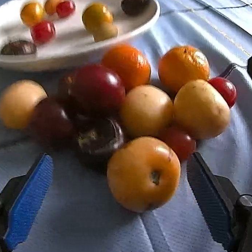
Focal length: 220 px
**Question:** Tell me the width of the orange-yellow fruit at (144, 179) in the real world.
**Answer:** 1.7 inches

